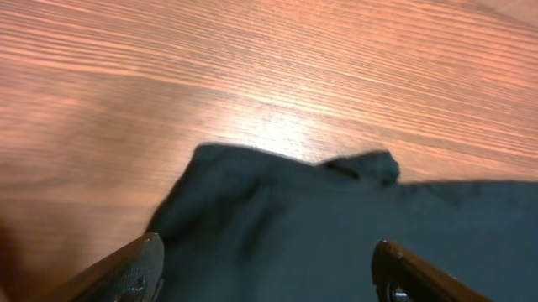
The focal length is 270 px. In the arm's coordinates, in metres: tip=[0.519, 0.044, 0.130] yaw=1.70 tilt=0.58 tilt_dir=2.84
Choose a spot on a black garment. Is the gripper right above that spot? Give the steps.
Black garment: pixel (271, 223)
Where the gripper would land: (225, 202)
Gap right in the picture ≈ 0.040 m
Gap up in the picture ≈ -0.018 m
Picture right, in the arm's axes = (cos(yaw), sin(yaw)) = (cos(1.70), sin(1.70)) = (-0.129, 0.992)
Picture up, in the arm's axes = (-sin(yaw), cos(yaw)) = (-0.992, -0.129)
Move = gap right * picture right + gap up * picture up = 0.040 * (-0.129, 0.992) + (-0.018) * (-0.992, -0.129) = (0.013, 0.042) m
Target = tip + move = (0.519, 0.044) + (0.013, 0.042) = (0.532, 0.086) m
Length of the move = sqrt(0.013^2 + 0.042^2) = 0.044 m
Lined up (within 0.02 m)? 0.044 >= 0.02, so no
